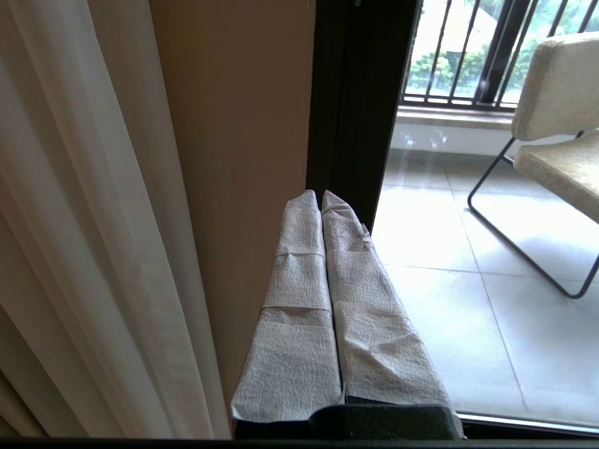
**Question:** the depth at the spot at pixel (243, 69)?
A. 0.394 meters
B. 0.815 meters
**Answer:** A

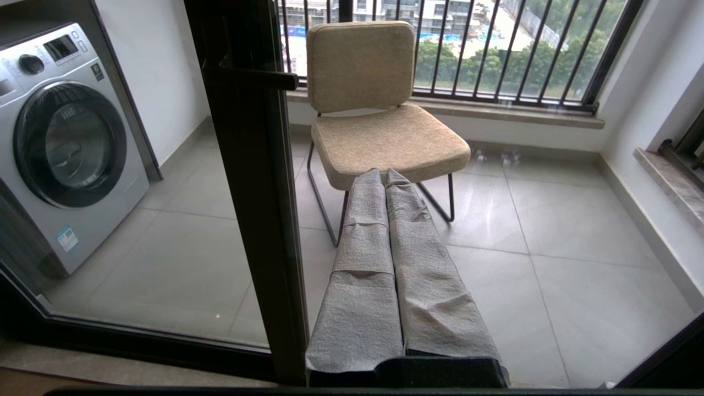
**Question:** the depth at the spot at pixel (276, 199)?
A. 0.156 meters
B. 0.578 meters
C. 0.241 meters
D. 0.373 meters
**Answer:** B

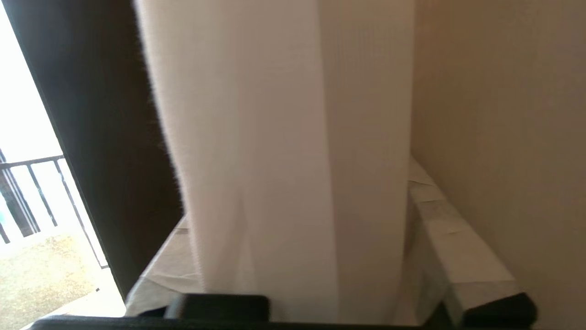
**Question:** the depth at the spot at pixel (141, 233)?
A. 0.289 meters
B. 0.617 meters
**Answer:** A

